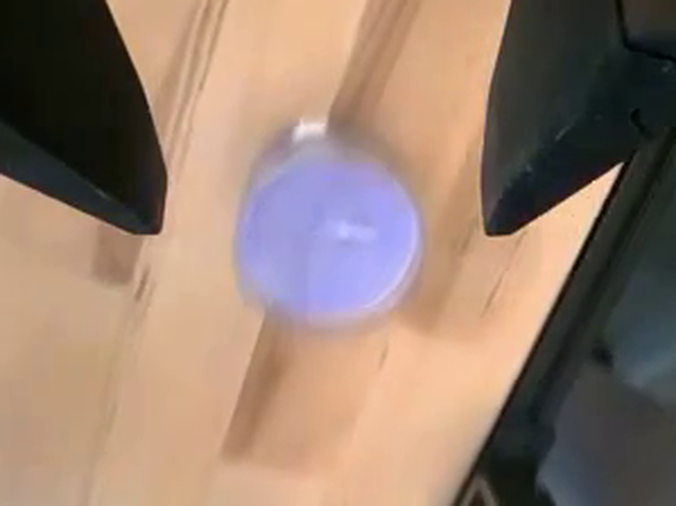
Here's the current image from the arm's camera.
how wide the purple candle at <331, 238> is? Maybe 52 millimetres.
